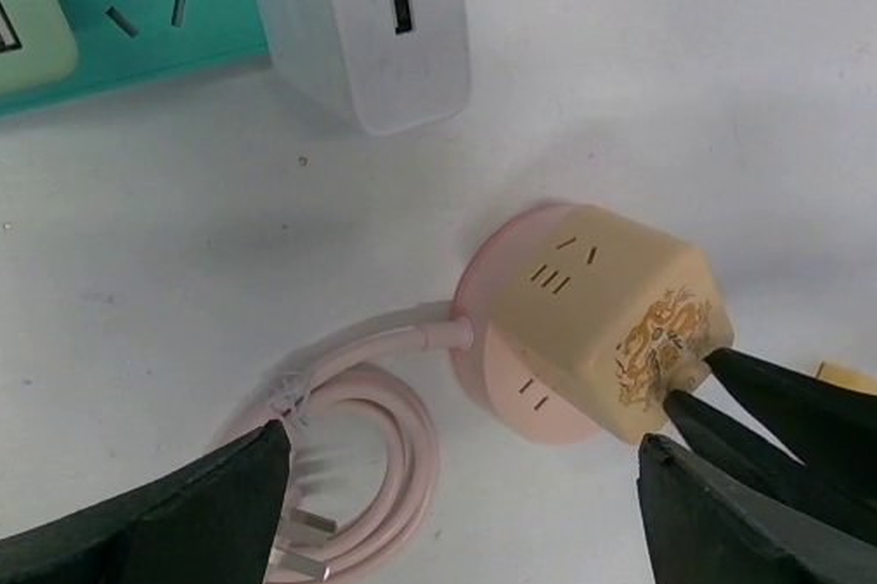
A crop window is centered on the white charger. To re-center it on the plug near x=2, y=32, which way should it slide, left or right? Left
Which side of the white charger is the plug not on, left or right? Right
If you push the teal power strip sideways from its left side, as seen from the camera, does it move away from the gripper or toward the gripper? Toward the gripper
